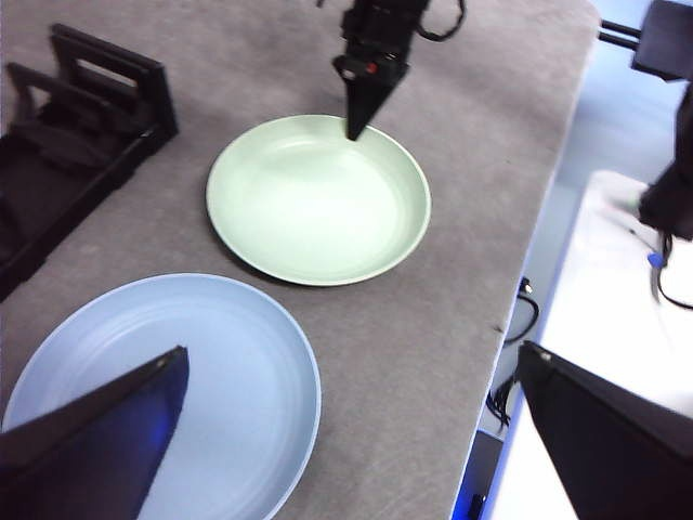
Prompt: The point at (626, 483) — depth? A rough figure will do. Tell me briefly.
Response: It's roughly 9 centimetres from the lens.

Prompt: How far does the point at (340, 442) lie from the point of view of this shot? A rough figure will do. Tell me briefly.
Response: The point at (340, 442) sits about 35 centimetres away.

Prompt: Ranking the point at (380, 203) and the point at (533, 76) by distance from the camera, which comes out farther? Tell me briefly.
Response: The more distant is the point at (533, 76).

